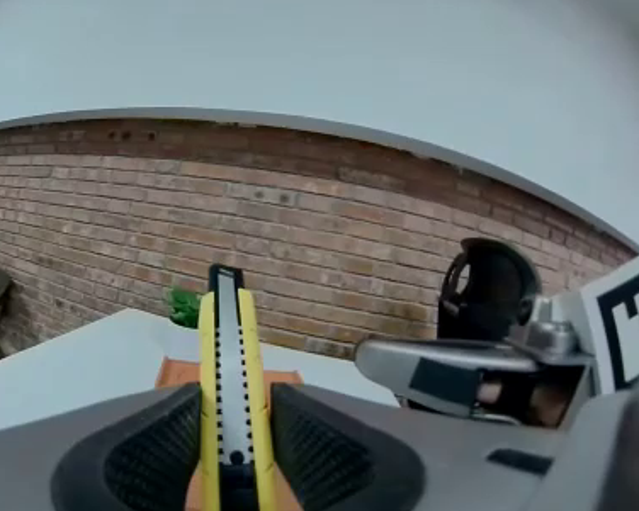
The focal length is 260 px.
Taking depth into account, the point at column 305, row 416 and the point at column 180, row 309 are 49.0 centimeters apart.
The distance from the point at column 133, row 189 to the utility knife located at column 230, row 382 is 98.9 centimeters.
In this image, the depth of the point at column 94, row 226 is roughly 75.2 centimeters.
The direct distance between the point at column 53, row 73 and the point at column 94, row 226 works out to 73.7 centimeters.
